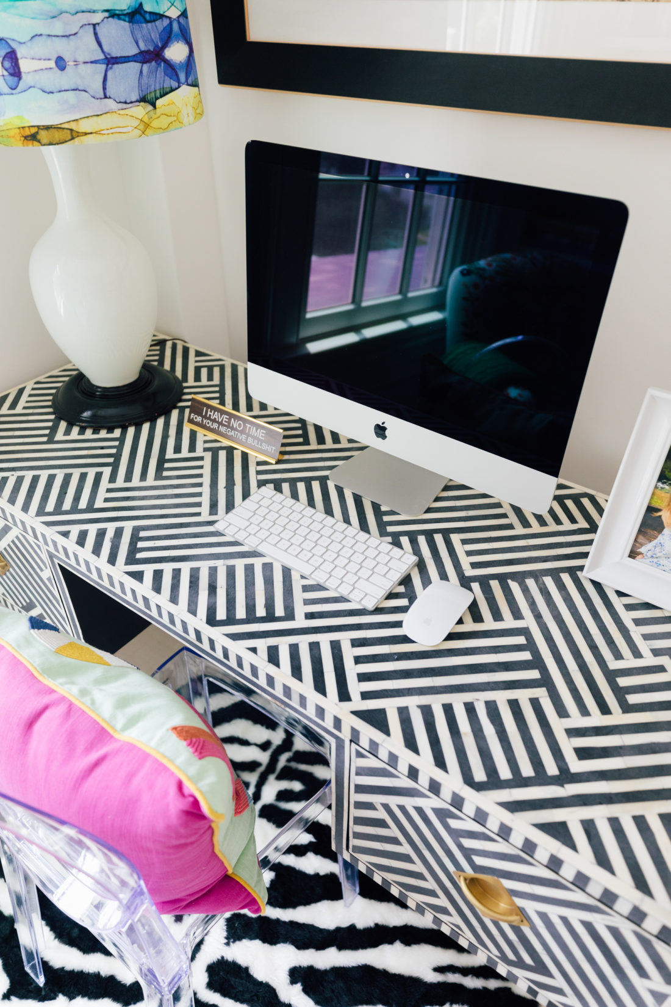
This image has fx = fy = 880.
Now find how far the white magic mouse at (435, 613) is from the white ceramic lamp base at (97, 306). No need to be exact.
=> 2 feet
Give me the depth of the white magic mouse. No need to be exact.
=> 4 feet
How far are the white wireless keyboard at (319, 547) and the imac computer at (424, 316) from each other? No need to be exact.
=> 1 foot
